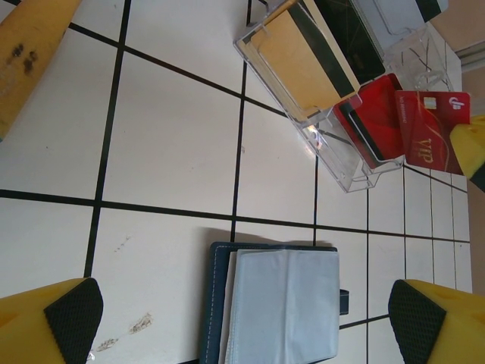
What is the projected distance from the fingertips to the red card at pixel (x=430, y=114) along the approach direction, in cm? Around 16.6 cm to go.
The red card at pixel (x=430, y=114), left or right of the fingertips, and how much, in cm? Maybe 14.6 cm to the right.
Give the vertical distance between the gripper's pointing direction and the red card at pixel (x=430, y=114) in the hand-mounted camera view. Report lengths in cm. Offset is 1.7 cm up.
